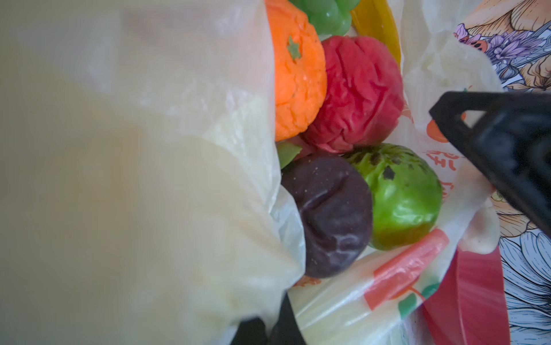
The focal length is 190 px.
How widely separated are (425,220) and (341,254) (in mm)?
58

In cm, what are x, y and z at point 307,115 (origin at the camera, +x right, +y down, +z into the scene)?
(1.8, -2.2, 9.0)

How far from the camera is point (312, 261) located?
85 mm

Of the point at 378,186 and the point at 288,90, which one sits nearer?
the point at 288,90

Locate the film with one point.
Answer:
[148,179]

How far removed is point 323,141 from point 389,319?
9.0 centimetres

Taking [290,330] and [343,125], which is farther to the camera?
[343,125]

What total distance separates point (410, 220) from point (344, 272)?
46 mm

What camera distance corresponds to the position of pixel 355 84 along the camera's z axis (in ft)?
0.333

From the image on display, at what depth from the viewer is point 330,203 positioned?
85 mm

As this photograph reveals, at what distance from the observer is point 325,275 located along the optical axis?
0.087m

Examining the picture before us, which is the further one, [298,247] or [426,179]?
[426,179]

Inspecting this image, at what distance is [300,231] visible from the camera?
0.080m

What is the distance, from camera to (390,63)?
11.4 centimetres

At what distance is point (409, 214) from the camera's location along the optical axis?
0.104 meters

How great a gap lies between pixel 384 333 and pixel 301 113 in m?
0.105

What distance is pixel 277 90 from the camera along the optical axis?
75 millimetres

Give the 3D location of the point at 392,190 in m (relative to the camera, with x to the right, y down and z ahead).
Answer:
(0.067, 0.012, 0.105)
